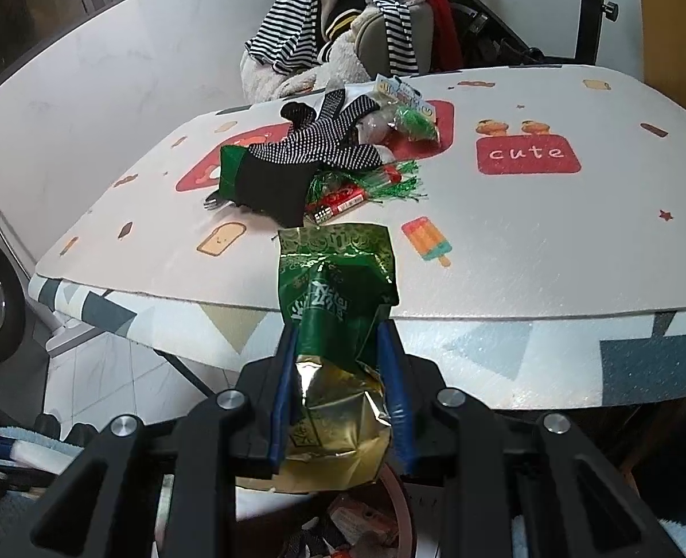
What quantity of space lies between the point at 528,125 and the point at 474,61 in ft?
2.87

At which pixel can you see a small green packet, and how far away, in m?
(413, 117), 0.304 m

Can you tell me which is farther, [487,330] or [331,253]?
[487,330]

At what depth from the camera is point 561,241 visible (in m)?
0.19

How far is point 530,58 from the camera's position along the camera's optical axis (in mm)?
667

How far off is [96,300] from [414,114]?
0.38m

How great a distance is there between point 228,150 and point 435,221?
19.2 centimetres

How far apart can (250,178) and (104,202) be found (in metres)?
0.44

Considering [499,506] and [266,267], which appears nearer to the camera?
[499,506]

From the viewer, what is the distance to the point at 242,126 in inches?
22.94

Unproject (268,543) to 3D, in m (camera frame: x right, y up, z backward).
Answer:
(-0.105, -0.387, -0.397)

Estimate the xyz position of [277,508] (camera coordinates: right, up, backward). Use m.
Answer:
(-0.091, -0.335, -0.426)

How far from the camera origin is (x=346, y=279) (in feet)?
0.40

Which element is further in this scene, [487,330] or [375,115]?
[375,115]

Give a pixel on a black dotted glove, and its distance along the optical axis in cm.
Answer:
(316,154), 28.0 cm

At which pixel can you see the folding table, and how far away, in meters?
[568, 246], 0.188 meters

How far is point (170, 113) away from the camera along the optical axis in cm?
105.7

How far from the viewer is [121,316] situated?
0.28 meters

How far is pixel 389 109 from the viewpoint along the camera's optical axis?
32.8 centimetres

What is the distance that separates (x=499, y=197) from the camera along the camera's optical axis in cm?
24.0
